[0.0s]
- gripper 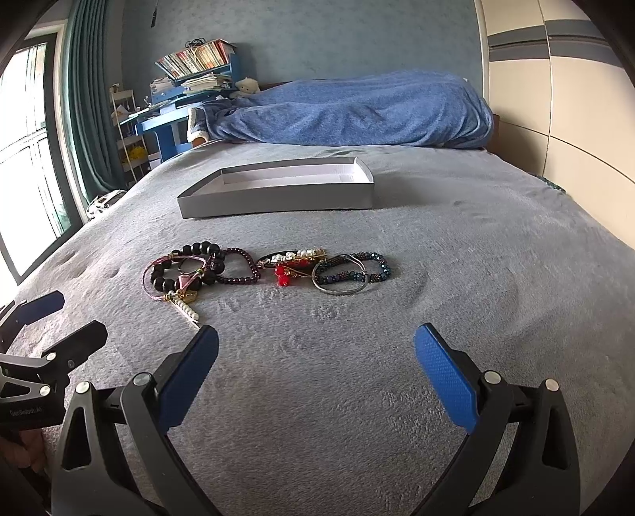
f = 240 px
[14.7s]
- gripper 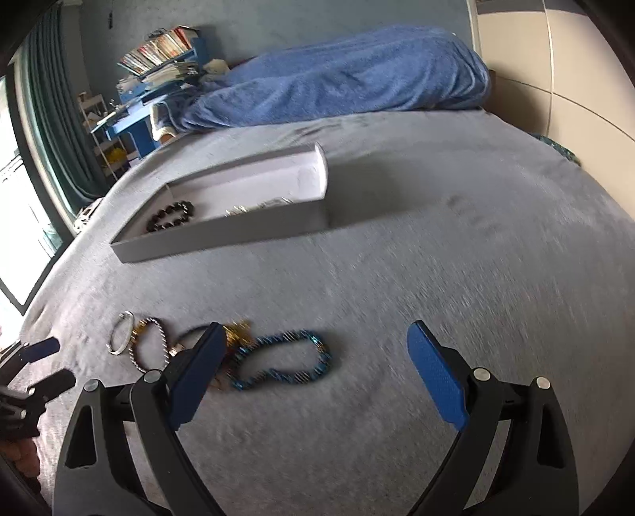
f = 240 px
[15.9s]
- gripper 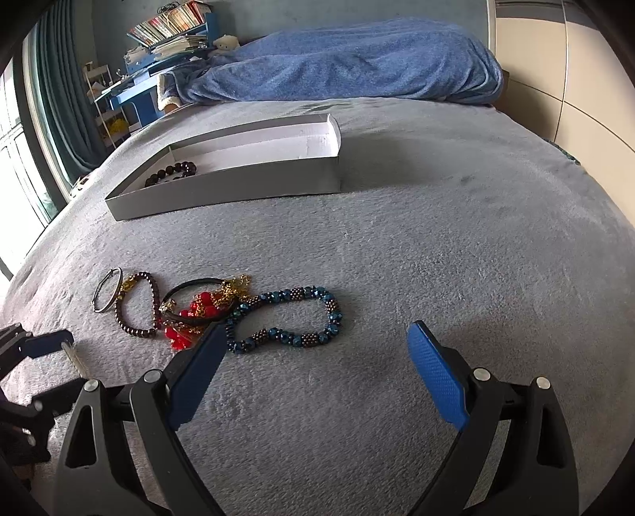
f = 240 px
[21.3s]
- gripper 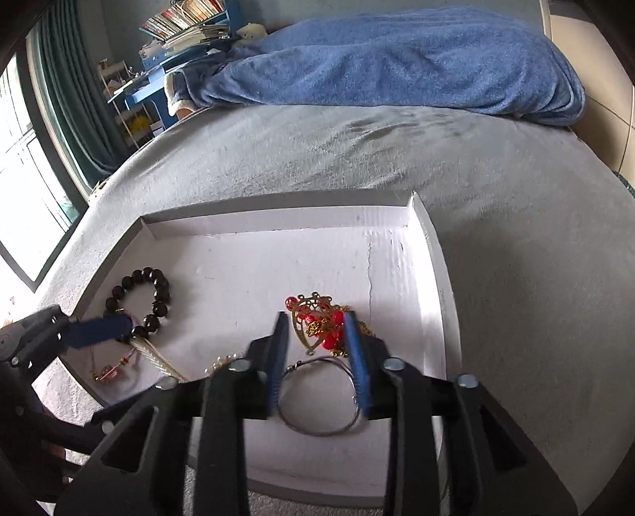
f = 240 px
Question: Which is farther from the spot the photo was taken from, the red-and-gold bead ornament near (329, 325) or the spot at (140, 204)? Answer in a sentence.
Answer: Of the red-and-gold bead ornament near (329, 325) and the spot at (140, 204), the more distant from the viewpoint is the spot at (140, 204).

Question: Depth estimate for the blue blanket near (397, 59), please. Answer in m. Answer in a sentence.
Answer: From where the picture was taken, the blue blanket near (397, 59) is about 0.452 m away.

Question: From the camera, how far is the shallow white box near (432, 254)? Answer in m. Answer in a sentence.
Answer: As far as I can tell, the shallow white box near (432, 254) is 0.131 m from the camera.

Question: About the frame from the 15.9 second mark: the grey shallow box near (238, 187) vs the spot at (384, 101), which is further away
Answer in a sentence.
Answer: Ranking the grey shallow box near (238, 187) and the spot at (384, 101) by depth, the farther comes out as the spot at (384, 101).

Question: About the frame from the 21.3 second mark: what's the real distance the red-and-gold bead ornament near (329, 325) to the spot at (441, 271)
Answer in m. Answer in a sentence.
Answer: In the real scene, the red-and-gold bead ornament near (329, 325) and the spot at (441, 271) are separated by 0.068 m, point to point.

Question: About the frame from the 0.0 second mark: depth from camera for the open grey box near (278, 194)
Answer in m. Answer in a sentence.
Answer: The open grey box near (278, 194) appears at a camera distance of 0.316 m.

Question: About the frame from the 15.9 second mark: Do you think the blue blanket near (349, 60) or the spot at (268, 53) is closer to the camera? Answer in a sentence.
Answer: For the blue blanket near (349, 60) versus the spot at (268, 53), closer to the camera is the blue blanket near (349, 60).

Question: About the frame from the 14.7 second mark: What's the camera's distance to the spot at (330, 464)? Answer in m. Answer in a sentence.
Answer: The camera is separated from the spot at (330, 464) by 0.097 m.

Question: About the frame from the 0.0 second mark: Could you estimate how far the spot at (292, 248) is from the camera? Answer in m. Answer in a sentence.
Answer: In camera coordinates, the spot at (292, 248) has a depth of 0.257 m.

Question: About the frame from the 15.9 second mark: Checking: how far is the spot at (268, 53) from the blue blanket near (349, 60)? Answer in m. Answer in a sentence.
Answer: A string stretched from the spot at (268, 53) to the blue blanket near (349, 60) would measure 0.433 m.

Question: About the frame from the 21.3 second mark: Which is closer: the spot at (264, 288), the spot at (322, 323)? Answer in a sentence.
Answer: Of the spot at (264, 288) and the spot at (322, 323), the one in front from the camera's view is the spot at (322, 323).

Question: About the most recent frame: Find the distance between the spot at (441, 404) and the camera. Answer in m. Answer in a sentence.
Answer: The estimated depth of the spot at (441, 404) from the camera is 0.060 m.

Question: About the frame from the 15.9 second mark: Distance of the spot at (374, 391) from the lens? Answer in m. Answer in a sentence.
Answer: The spot at (374, 391) appears at a camera distance of 0.104 m.

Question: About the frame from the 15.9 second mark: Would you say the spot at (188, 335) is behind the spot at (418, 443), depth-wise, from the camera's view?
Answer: Yes.

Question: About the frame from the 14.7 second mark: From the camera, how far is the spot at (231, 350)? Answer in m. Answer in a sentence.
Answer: Relative to the camera, the spot at (231, 350) sits at a depth of 0.158 m.

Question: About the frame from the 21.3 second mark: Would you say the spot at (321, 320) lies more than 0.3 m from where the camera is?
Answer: No.

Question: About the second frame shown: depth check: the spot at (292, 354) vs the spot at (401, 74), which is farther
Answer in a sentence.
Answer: Of the spot at (292, 354) and the spot at (401, 74), the more remote from the camera is the spot at (401, 74).

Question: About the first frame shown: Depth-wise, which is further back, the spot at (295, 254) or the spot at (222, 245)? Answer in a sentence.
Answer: Comparing how far the spot at (295, 254) and the spot at (222, 245) are from the camera, the farther is the spot at (222, 245).

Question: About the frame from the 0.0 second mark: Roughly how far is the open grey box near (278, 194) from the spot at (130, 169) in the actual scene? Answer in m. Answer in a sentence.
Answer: The spot at (130, 169) lies at a distance from the open grey box near (278, 194) of about 2.195 m.

